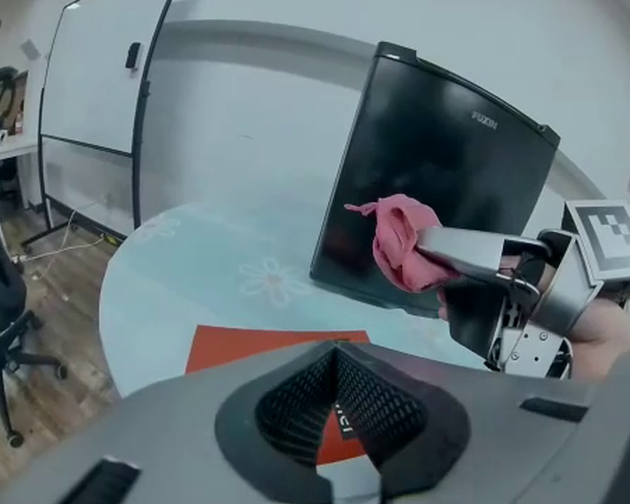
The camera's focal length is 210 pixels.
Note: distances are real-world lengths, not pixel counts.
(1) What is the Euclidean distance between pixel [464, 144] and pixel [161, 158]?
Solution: about 136.7 cm
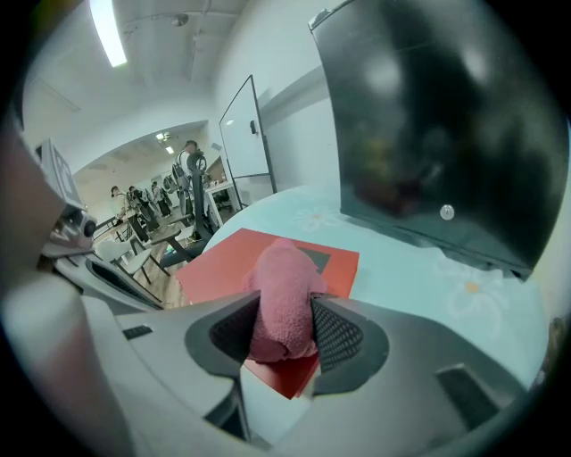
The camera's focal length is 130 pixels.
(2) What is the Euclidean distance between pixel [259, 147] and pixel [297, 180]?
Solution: about 47.5 cm
